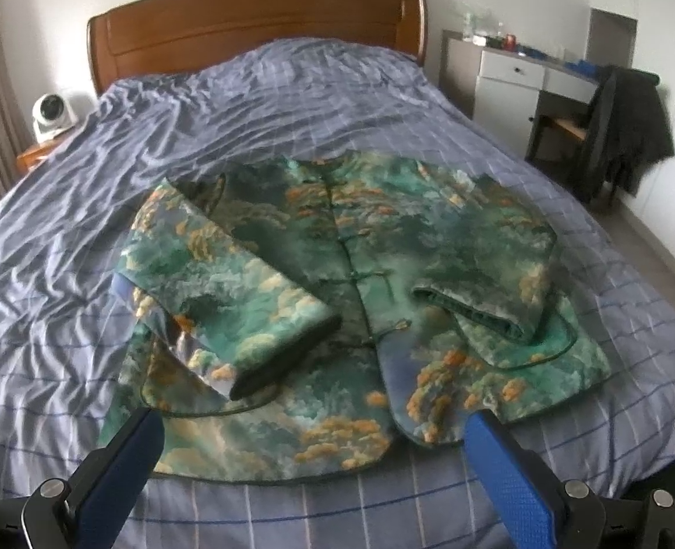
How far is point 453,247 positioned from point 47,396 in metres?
0.542

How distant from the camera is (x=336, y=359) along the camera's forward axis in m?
0.331

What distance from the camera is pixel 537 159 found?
2.190 meters

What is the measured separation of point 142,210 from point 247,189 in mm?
186

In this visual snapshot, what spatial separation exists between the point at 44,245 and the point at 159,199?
0.917 feet

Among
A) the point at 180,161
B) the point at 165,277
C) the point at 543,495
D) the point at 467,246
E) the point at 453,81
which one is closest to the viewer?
the point at 543,495

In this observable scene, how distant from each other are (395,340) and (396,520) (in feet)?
0.552

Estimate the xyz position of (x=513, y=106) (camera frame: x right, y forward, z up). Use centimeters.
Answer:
(94.9, 160.8, 91.0)

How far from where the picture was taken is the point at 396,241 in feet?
1.568

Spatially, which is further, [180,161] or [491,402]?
[180,161]

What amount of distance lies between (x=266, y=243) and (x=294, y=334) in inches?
7.15

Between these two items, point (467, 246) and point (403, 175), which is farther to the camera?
point (403, 175)

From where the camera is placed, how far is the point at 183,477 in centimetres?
23.7

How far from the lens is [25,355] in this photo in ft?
1.066

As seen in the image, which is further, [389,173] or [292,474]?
[389,173]

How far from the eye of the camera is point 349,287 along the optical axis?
0.407m

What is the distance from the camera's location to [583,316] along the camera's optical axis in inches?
15.98

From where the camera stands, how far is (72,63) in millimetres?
1406

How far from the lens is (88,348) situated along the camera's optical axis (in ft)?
1.137

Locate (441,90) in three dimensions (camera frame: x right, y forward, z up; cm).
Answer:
(64.1, 191.2, 112.4)

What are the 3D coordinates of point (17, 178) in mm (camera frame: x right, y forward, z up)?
(-1827, 1405, 623)

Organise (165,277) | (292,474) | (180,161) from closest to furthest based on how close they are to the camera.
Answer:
(292,474) → (165,277) → (180,161)

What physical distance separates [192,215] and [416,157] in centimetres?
52.2
